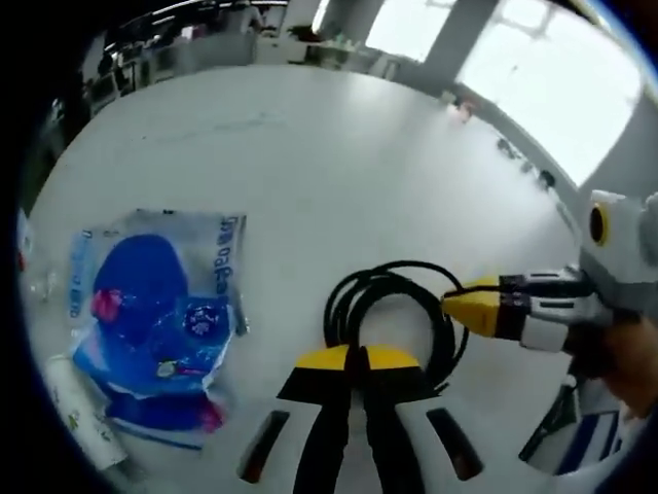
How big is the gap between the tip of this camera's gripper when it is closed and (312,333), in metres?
0.035

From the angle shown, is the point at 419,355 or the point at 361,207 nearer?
the point at 419,355

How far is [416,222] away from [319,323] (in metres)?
0.160

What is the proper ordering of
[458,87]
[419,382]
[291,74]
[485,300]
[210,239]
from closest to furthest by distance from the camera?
1. [419,382]
2. [485,300]
3. [210,239]
4. [291,74]
5. [458,87]

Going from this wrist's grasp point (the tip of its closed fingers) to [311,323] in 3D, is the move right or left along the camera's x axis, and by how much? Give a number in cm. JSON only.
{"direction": "left", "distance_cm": 2.6}

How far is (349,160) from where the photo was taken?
0.277 m

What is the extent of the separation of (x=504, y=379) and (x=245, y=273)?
0.901 feet

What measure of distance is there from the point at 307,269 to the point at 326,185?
107mm

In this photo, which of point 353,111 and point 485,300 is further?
point 353,111

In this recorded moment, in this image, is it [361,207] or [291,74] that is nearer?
[361,207]

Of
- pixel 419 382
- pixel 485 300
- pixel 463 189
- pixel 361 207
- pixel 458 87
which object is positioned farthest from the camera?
pixel 458 87

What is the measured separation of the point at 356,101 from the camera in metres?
0.445

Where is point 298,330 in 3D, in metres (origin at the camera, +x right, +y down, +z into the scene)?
(-0.037, 0.055, 0.146)

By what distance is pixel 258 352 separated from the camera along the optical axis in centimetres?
12.9

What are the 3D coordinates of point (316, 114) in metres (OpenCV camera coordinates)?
(-0.063, -0.253, 0.340)

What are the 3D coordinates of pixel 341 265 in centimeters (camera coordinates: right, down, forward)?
(-0.8, 1.0, 18.6)

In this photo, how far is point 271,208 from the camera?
7.78 inches

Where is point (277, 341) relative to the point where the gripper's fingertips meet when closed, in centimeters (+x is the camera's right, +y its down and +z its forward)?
(-4.9, 1.1, 1.3)

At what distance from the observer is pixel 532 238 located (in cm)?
34.7

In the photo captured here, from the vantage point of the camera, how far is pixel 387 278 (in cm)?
16.9

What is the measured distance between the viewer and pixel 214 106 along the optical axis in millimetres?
290

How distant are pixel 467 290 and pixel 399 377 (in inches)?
3.94

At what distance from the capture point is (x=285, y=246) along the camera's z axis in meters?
0.180

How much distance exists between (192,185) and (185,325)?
163mm

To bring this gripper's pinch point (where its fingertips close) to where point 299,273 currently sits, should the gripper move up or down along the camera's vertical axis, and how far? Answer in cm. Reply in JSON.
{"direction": "up", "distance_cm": 3.4}

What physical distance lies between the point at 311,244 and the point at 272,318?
73mm

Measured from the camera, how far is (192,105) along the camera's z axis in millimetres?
283
